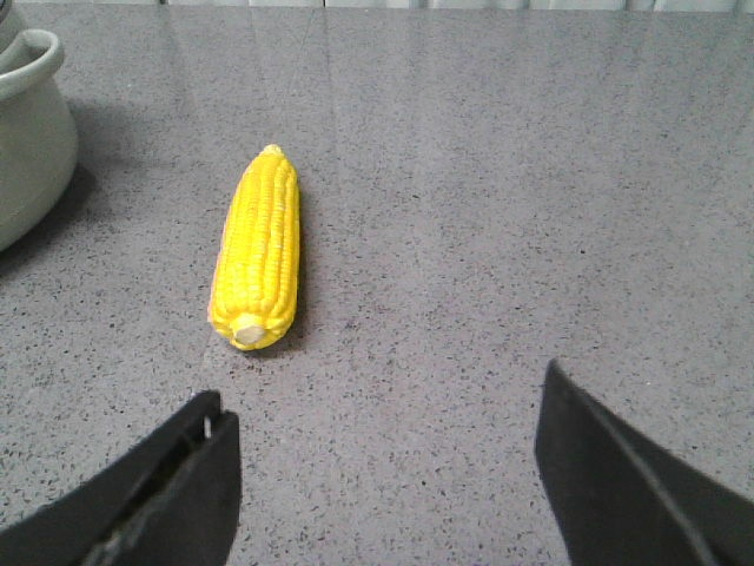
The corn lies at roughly 310 millimeters from the camera.
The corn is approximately 46 millimeters in width.
